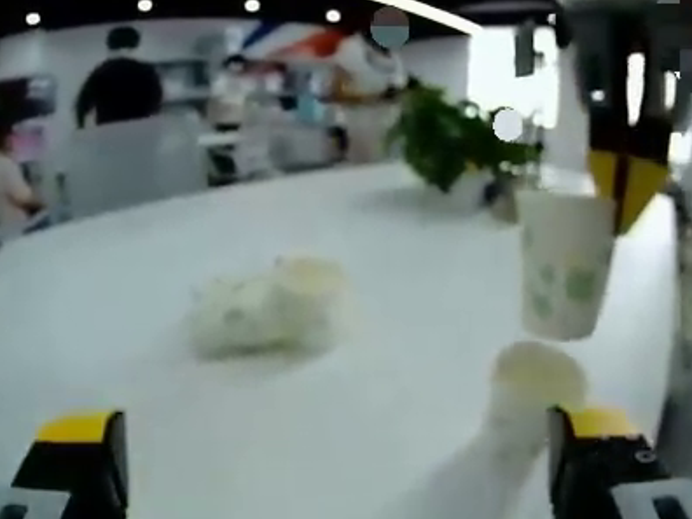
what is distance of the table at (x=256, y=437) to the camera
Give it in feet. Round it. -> ~1 ft.
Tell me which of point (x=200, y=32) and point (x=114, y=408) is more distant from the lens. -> Point (x=200, y=32).
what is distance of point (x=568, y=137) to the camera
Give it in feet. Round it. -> ~15 ft.
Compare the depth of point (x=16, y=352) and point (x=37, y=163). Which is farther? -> Point (x=37, y=163).
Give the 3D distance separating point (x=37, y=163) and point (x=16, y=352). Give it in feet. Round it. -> ~9 ft.
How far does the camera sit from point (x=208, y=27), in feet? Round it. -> ~14 ft.
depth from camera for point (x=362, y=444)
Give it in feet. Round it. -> ~1 ft.
